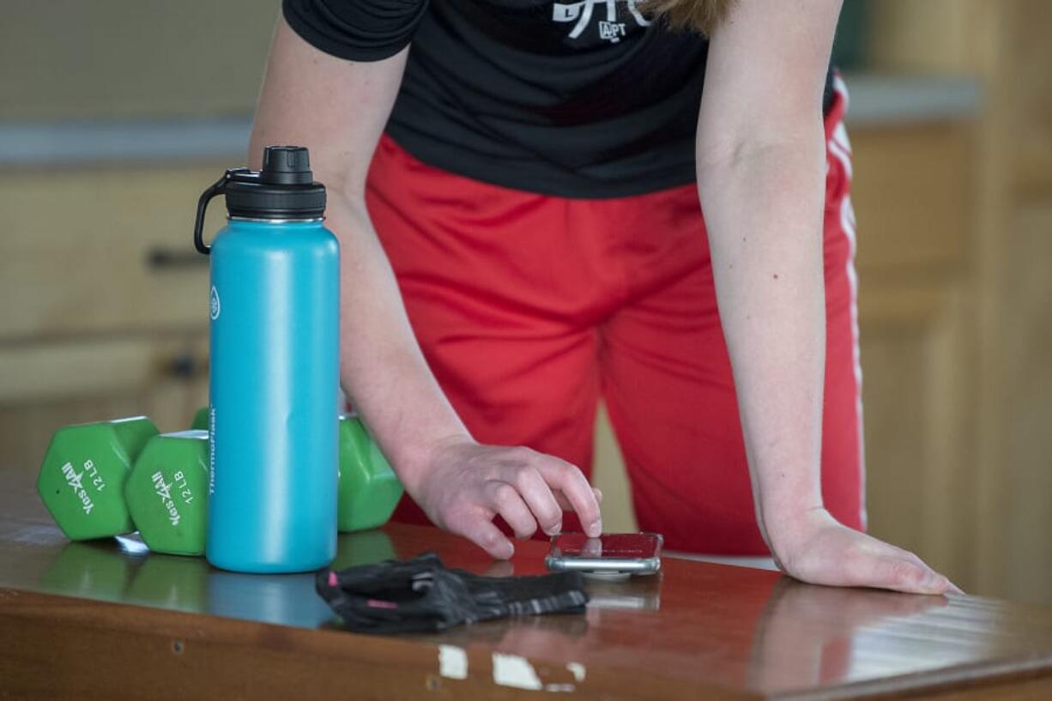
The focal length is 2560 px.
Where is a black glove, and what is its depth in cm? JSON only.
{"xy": [438, 595], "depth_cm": 174.4}
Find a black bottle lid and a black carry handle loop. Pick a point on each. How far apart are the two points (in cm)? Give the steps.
Black bottle lid: at (266, 190), depth ~ 181.9 cm
Black carry handle loop: at (204, 205), depth ~ 189.6 cm
Offset across the image ~ 5.4 cm
Depth offset = 189.6 - 181.9 = 7.7 cm
Straight-line distance = sqrt(offset across the image**2 + depth offset**2) = sqrt(5.4**2 + 7.7**2) = 9.4 cm
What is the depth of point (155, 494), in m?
1.940
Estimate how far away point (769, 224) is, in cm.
199.3
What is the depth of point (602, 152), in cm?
231.9
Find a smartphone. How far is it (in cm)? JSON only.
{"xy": [606, 552], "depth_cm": 190.2}
